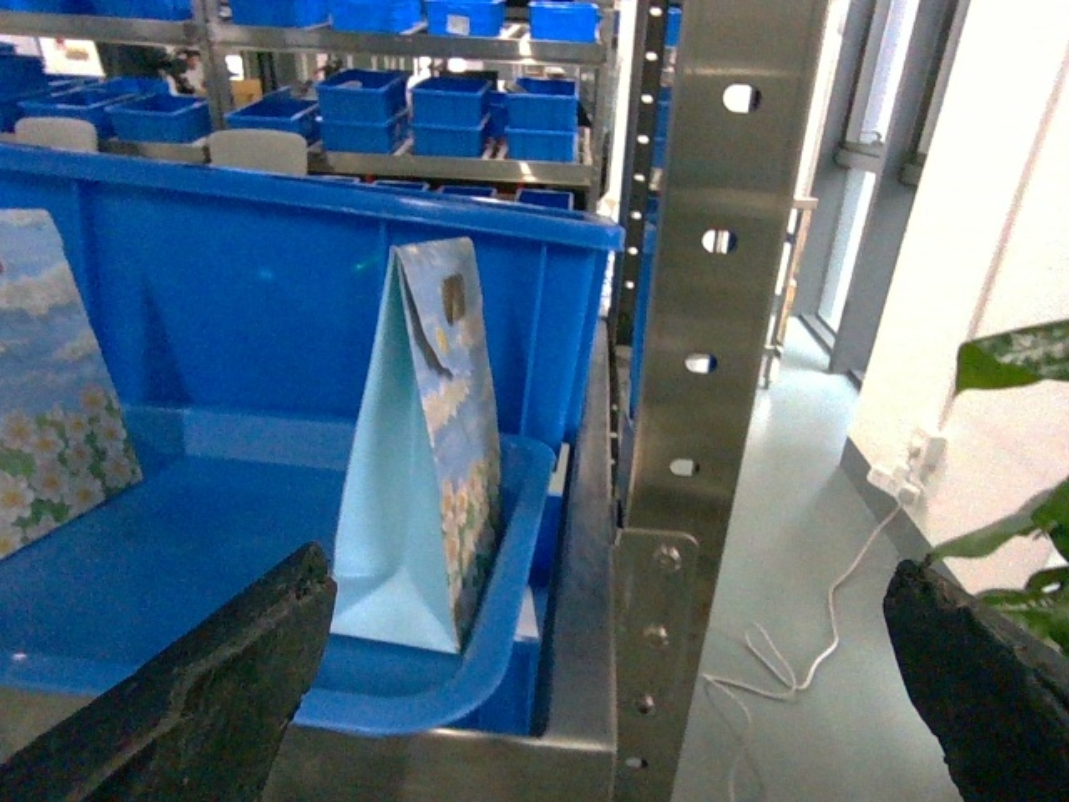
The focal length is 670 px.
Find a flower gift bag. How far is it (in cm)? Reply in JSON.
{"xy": [421, 505], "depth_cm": 25.7}
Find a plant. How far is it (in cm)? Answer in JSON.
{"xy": [1019, 358], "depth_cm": 80.9}
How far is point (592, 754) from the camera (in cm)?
21.1
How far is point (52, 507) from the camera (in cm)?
33.3
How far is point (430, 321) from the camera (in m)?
0.244
